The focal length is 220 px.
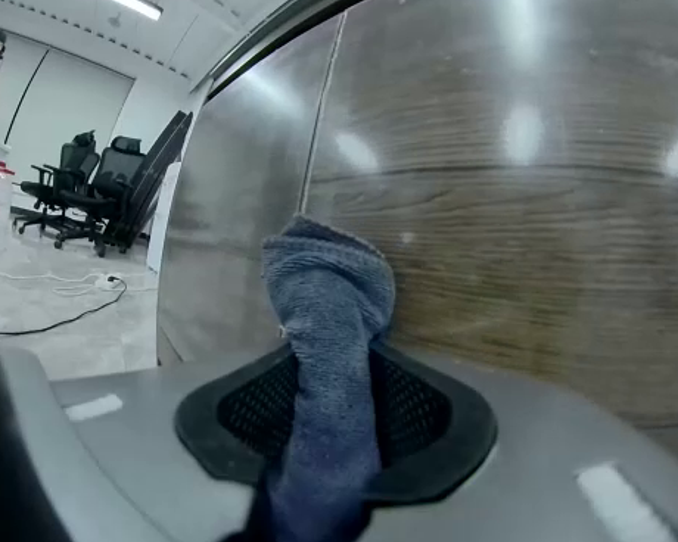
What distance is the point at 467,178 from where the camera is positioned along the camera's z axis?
85mm

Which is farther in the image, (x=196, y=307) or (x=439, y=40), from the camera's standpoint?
(x=196, y=307)

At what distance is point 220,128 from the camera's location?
0.258 m

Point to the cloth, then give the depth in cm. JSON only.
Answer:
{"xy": [326, 361], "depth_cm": 8.9}

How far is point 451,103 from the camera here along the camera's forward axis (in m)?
0.086

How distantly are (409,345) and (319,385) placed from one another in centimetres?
4.4

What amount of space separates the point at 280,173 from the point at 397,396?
169mm

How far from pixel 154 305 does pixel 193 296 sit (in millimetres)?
915

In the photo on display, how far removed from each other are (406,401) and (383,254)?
0.066 m

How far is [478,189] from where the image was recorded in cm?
8.2

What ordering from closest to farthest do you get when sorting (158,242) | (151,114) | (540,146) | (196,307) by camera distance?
1. (540,146)
2. (196,307)
3. (158,242)
4. (151,114)

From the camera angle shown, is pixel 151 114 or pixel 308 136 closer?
pixel 308 136

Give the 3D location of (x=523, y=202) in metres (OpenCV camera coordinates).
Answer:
(0.076, -0.025, 0.071)

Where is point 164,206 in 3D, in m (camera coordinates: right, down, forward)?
(-1.254, -0.413, 1.294)

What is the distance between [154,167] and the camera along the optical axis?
5.813 feet

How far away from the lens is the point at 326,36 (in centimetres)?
14.6

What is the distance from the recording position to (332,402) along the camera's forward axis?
0.088 meters

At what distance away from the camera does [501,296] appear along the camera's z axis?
0.077m
